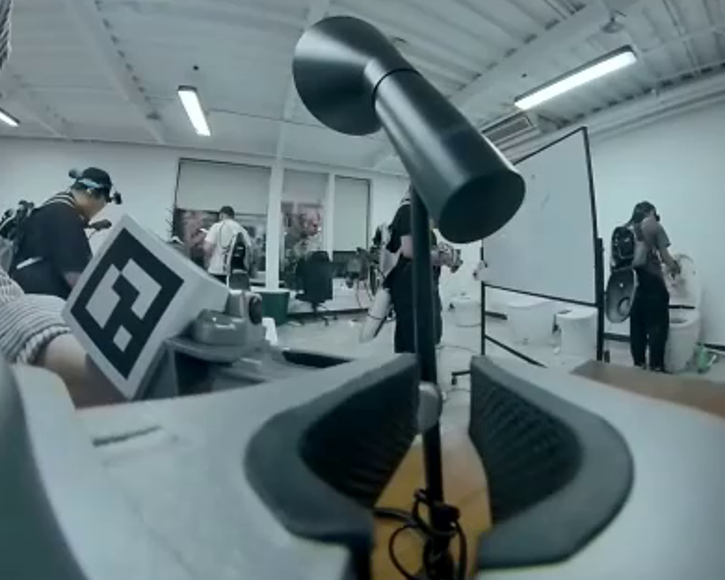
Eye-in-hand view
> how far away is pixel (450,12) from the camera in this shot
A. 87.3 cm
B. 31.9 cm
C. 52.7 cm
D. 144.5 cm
D
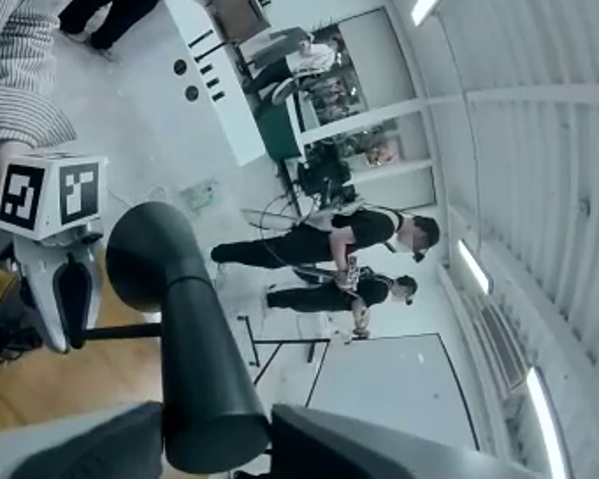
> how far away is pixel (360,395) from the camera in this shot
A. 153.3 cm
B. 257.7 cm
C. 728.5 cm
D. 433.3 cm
A
